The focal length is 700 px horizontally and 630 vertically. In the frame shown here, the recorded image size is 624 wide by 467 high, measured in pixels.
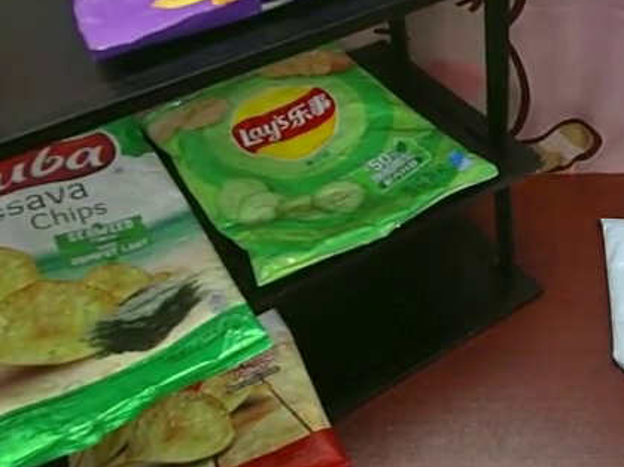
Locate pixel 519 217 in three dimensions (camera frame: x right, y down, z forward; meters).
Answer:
(0.211, -0.016, 0.704)

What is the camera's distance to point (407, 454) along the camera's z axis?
1.827 ft

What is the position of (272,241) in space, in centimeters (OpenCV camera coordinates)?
(-2.2, 0.5, 45.0)

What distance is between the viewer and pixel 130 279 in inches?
18.62

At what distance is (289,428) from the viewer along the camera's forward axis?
0.56 m

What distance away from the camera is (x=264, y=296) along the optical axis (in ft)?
1.49

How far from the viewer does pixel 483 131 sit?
0.52m

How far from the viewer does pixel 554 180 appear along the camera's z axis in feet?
2.43

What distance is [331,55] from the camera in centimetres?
57.9

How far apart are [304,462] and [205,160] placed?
24.8cm

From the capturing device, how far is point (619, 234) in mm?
629

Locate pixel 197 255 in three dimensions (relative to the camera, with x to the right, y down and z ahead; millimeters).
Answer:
(-68, 14, 470)

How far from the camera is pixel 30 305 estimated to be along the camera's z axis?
462 mm

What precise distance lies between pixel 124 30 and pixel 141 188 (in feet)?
0.70
